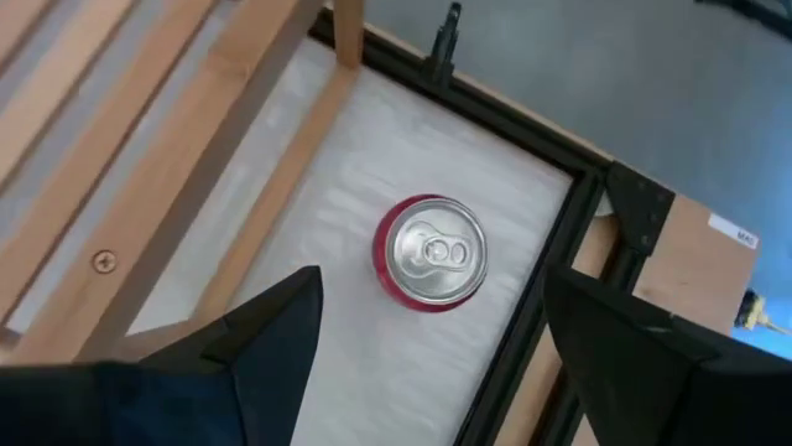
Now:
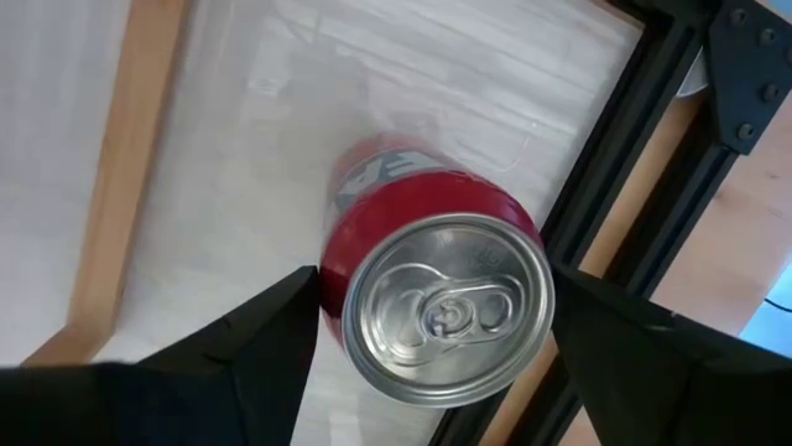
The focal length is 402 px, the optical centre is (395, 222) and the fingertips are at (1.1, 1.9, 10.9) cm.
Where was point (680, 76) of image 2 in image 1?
[594, 204]
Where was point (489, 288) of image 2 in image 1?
[457, 240]
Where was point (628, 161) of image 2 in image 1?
[571, 251]
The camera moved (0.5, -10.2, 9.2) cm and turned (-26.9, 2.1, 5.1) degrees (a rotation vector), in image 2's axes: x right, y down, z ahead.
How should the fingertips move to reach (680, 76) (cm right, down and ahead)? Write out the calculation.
Match in image 1: (594, 204)
Lens distortion: small
Without the rotation = (594, 204) rotated by (26.9, -2.1, -5.1) degrees = (593, -24)
Shift in y = -24 - 76 = -100 px
Pixels from centre = -24 - 222 = -246 px
Depth = (focal length * move down - pixels from centre * move ahead) / shift = (402 * (-10.2) - (-246) * 9.2) / (-100) = (-4100.4 - (-2263.2)) / (-100) = -1837.2 / (-100) = 18.4 cm
Right of the camera ~ 13.2 cm
Down from the camera ~ -6.8 cm
Offset = (right, down, depth) - fingertips = (13.2, -6.8, 18.4) - (1.1, 1.9, 10.9) = (12.1, -8.7, 7.5) cm
Between the fingers? no
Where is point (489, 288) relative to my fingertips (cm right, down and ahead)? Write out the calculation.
Match in image 1: (457, 240)
Lens distortion: small
Without the rotation = (457, 240) rotated by (26.9, -2.1, -5.1) degrees = (440, 35)
Shift in y = 35 - 288 = -253 px
Pixels from centre = 35 - 222 = -187 px
Depth = (focal length * move down - pixels from centre * move ahead) / shift = (402 * (-10.2) - (-187) * 9.2) / (-253) = (-4100.4 - (-1720.4)) / (-253) = -2380 / (-253) = 9.4 cm
Right of the camera = (x - centre x) * depth / focal length = (489 - 395) * 9.4 / 402 = 2.2 cm
Down from the camera = (y - centre y) * depth / focal length = (288 - 222) * 9.4 / 402 = 1.5 cm
Offset = (right, down, depth) - fingertips = (2.2, 1.5, 9.4) - (1.1, 1.9, 10.9) = (1.1, -0.4, -1.5) cm
Between the fingers? yes
